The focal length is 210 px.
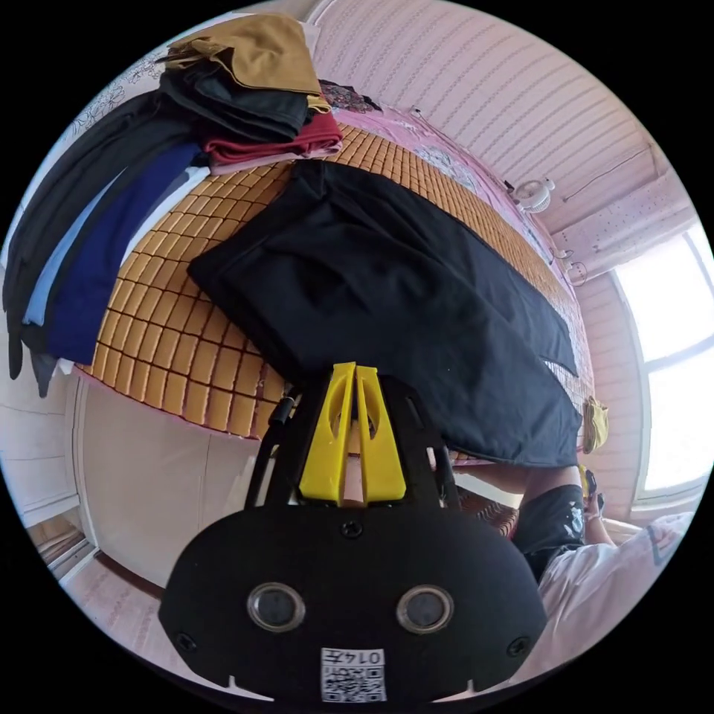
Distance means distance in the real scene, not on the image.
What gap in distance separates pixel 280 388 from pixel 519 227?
1.143m

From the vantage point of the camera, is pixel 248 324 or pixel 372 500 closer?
pixel 372 500

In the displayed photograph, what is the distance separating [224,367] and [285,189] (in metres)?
0.276

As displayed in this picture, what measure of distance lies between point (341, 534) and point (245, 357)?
179 mm

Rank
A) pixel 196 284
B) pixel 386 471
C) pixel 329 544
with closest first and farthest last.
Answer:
pixel 329 544 → pixel 386 471 → pixel 196 284

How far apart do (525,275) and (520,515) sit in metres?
0.687

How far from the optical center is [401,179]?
35.9cm

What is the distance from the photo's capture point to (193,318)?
169mm

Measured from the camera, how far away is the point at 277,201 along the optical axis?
21.3cm

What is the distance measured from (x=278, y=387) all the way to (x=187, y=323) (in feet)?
0.386

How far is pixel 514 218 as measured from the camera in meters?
0.681

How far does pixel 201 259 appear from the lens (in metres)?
0.162

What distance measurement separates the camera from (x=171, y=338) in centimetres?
15.6

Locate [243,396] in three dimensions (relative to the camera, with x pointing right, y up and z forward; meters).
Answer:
(-0.108, -0.030, 0.176)

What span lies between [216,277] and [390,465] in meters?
0.218

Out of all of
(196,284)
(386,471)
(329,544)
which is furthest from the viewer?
(196,284)

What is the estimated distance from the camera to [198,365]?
16.4 centimetres

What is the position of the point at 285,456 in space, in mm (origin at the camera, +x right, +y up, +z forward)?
(-27, -34, 69)

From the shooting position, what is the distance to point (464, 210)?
446 mm

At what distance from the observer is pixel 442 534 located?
43 mm

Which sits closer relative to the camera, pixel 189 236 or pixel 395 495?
pixel 395 495

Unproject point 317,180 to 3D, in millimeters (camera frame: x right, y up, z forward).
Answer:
(-61, 265, 229)

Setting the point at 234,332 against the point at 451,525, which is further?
the point at 234,332
